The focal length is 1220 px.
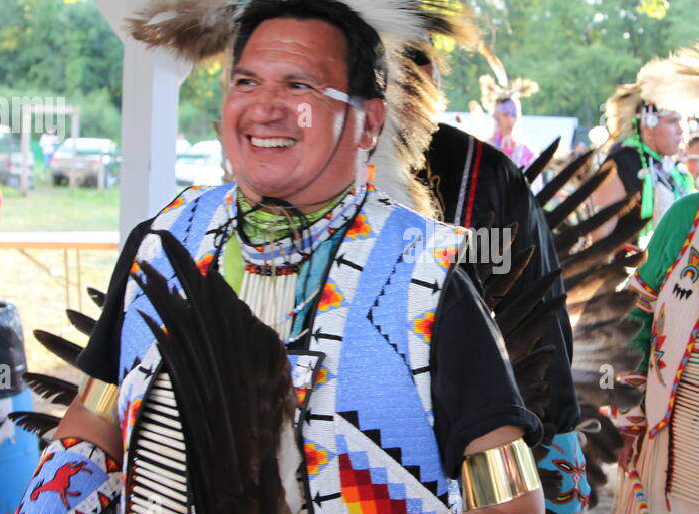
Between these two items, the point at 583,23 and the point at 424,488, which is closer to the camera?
the point at 424,488

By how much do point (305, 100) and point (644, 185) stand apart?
448cm

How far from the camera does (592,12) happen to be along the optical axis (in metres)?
30.6

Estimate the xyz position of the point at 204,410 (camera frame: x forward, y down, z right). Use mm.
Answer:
(1439, 179, -169)

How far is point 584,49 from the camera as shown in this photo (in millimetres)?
29095

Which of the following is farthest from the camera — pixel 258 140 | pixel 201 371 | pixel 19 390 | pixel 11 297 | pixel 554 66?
pixel 554 66

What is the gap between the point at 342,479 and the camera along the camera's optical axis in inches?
62.5

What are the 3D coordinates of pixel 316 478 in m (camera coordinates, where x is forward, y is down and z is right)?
(1.59, 0.29, -0.04)

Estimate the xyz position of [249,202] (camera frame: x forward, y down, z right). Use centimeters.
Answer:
(175, -8, -14)

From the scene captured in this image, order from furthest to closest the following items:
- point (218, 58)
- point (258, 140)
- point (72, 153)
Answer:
point (72, 153)
point (218, 58)
point (258, 140)

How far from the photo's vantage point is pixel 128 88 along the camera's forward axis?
4967 millimetres

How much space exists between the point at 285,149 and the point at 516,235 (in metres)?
1.18

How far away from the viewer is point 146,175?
4.95 metres

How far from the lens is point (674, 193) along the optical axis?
6.14 meters

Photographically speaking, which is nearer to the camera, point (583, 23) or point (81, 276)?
point (81, 276)

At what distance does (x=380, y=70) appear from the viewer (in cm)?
182

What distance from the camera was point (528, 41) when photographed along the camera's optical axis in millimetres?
29716

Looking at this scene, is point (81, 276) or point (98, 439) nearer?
point (98, 439)

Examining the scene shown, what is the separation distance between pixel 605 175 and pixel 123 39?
7.33 ft

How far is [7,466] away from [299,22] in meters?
3.29

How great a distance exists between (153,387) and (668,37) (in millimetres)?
30818

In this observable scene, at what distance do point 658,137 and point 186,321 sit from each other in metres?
5.11

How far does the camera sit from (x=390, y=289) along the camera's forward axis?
64.3 inches
